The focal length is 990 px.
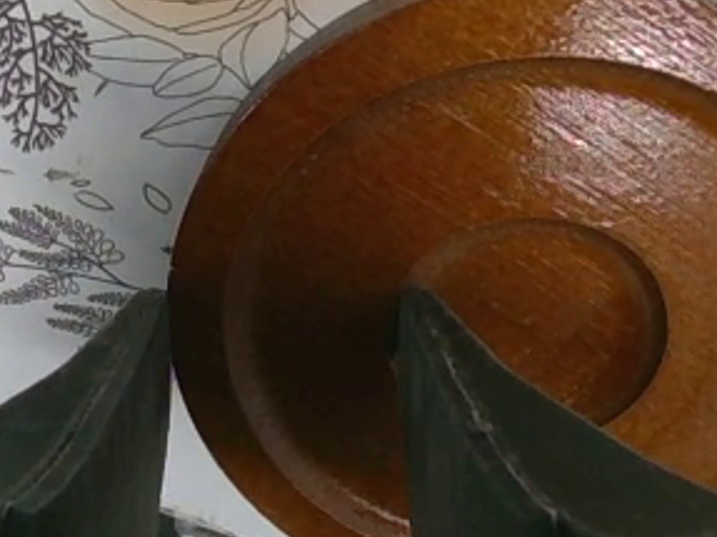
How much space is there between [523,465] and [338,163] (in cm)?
6.2

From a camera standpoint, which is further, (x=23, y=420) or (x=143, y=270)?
(x=143, y=270)

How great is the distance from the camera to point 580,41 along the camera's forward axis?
0.124 meters

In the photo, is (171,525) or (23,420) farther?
(171,525)

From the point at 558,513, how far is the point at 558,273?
78mm

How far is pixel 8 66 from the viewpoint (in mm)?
141

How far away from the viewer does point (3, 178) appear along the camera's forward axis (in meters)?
0.150

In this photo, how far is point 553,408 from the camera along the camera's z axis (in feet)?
0.331

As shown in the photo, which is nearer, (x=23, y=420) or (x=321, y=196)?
(x=23, y=420)

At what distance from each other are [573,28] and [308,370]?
6.5 centimetres

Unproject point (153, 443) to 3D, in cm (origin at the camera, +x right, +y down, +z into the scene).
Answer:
(-2.4, 2.0, 11.6)

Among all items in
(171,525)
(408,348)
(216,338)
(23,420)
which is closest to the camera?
(23,420)

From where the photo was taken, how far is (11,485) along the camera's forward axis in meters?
0.078

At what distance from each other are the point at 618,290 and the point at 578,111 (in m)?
0.030

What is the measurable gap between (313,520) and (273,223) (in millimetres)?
54

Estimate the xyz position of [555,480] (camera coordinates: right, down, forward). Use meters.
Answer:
(0.016, 0.017, 0.082)

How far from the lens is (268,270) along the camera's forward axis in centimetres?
14.5

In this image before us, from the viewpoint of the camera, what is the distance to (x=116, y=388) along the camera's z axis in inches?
4.04

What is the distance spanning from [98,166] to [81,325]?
0.030 m

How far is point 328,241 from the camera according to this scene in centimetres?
14.3

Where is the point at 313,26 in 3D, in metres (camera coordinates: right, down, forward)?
(-0.006, -0.034, 0.136)

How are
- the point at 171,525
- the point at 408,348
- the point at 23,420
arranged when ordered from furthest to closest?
the point at 171,525 → the point at 408,348 → the point at 23,420

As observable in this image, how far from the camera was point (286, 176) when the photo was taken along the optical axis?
0.137 m
